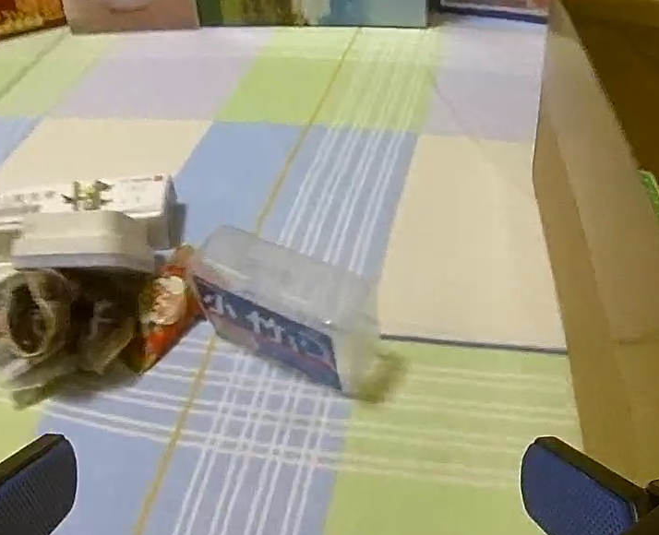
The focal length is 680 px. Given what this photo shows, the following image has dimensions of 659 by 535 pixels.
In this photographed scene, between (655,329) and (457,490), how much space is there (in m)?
0.119

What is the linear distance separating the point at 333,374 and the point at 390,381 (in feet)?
0.104

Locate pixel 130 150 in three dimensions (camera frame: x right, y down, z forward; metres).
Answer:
(-0.138, -0.082, 0.466)

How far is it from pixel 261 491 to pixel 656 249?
18.4cm

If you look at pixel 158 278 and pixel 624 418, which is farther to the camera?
pixel 158 278

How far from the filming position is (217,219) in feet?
1.334

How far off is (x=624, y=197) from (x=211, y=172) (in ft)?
0.927

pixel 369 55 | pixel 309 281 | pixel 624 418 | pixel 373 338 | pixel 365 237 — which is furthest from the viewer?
pixel 369 55

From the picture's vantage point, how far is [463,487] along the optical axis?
0.906ft

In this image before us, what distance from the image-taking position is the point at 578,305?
11.69 inches

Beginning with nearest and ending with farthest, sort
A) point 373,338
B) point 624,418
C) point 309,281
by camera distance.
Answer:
point 624,418
point 309,281
point 373,338

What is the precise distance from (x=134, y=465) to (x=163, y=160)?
0.752ft

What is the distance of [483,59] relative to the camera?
20.70 inches

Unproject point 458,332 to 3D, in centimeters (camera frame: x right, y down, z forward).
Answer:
(6.3, 3.2, 33.6)

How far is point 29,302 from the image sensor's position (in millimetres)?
311

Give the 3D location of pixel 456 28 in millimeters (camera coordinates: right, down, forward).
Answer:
(110, -205, 565)

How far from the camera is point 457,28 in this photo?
0.565m

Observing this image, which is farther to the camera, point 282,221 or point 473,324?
point 282,221

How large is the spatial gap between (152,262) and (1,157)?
0.222 m

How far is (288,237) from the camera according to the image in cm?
39.2

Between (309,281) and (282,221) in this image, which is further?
(282,221)

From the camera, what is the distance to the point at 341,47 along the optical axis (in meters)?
0.548

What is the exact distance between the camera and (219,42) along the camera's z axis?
0.570m
